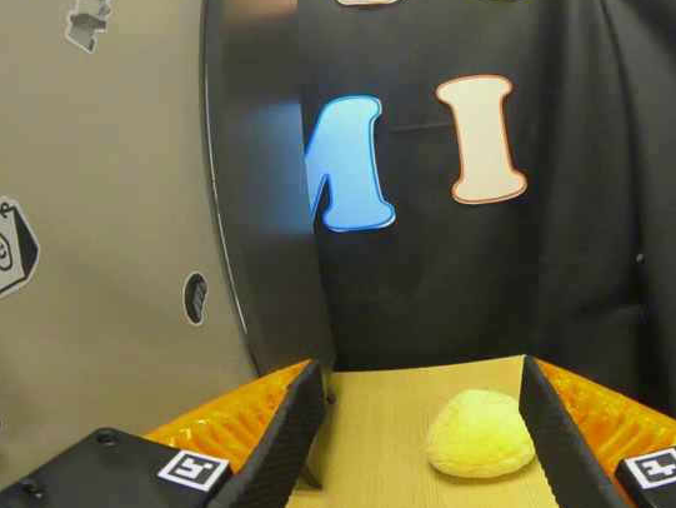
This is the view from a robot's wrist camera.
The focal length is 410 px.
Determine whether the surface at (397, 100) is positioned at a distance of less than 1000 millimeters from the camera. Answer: Yes
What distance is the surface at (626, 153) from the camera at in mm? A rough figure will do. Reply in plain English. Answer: The z-distance from the camera to the surface at (626, 153) is 656 millimeters.
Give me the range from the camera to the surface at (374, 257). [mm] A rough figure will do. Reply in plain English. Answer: The distance from the camera to the surface at (374, 257) is 761 millimeters.
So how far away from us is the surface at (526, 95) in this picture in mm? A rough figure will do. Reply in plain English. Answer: In this image, the depth of the surface at (526, 95) is roughly 670 millimeters.
